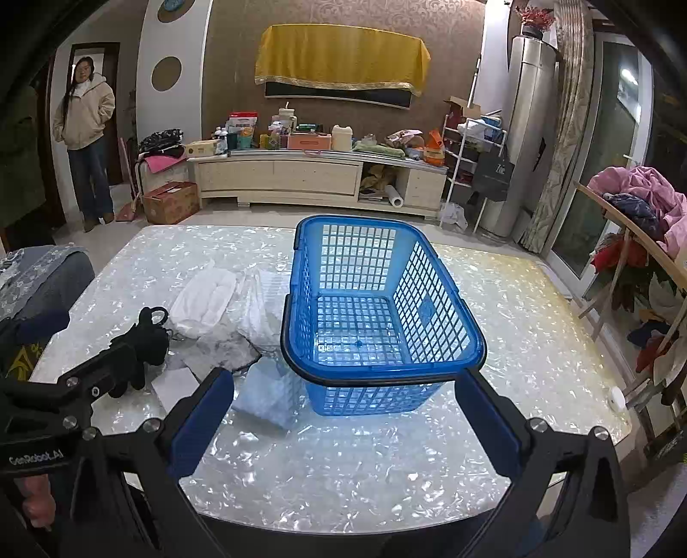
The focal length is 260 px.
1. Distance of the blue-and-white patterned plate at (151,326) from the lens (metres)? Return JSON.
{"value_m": null}
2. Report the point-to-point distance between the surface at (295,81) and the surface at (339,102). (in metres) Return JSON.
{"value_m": 0.361}
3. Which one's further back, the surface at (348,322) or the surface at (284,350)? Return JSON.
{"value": "surface at (348,322)"}
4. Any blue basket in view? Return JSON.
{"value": true}
